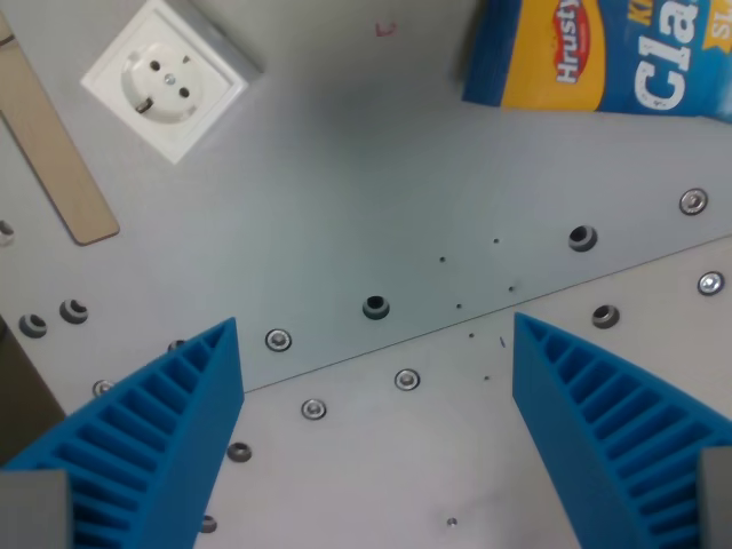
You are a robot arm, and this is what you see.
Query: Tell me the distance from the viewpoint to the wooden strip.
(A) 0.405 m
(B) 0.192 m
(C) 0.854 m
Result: A
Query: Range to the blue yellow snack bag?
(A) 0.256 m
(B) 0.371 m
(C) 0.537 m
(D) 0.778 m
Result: B
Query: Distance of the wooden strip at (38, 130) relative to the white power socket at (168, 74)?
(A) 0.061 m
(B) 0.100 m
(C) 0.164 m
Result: B
